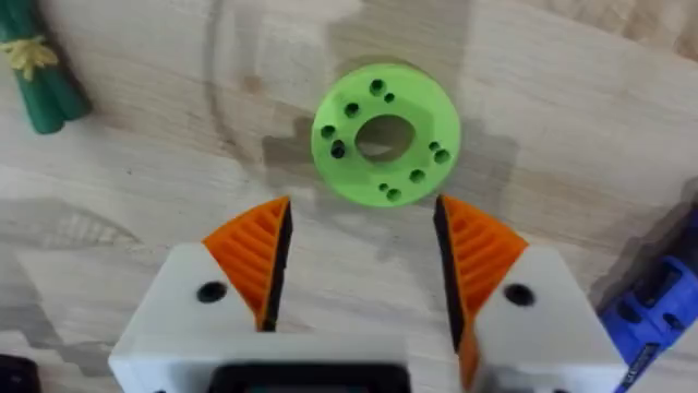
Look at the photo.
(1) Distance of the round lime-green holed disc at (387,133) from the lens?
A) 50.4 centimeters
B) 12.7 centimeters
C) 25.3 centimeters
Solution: C
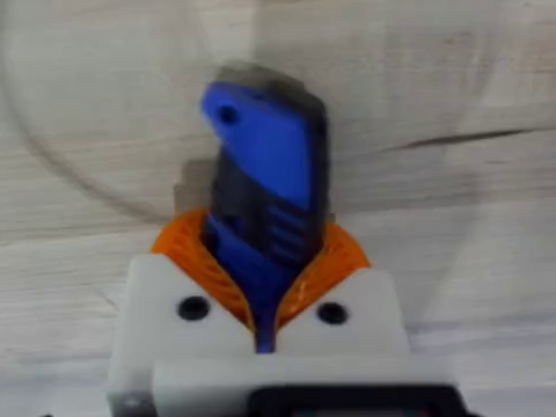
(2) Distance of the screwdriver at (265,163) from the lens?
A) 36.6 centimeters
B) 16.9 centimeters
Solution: B
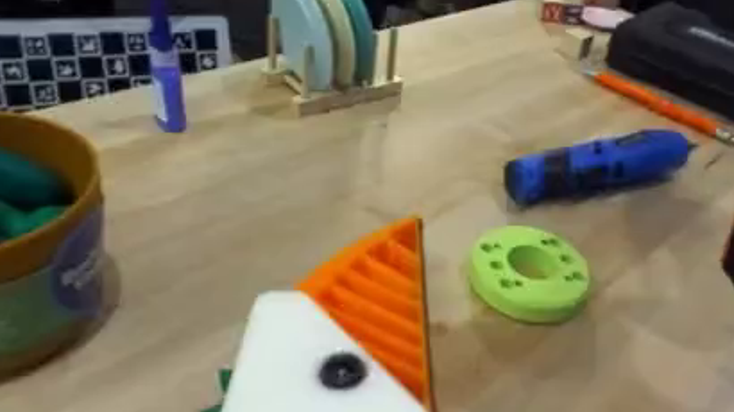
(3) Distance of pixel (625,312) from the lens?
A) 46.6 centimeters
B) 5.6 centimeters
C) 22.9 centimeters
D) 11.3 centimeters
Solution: A
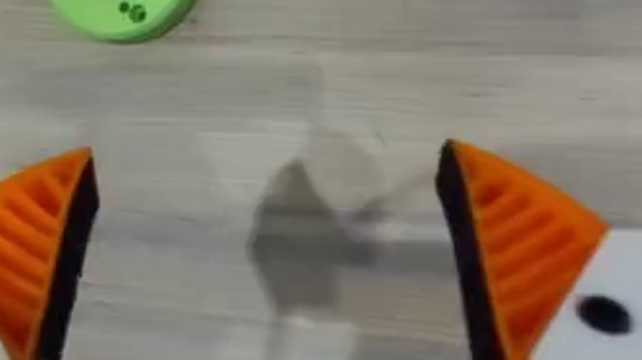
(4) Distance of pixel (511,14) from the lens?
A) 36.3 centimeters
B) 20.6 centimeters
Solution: A
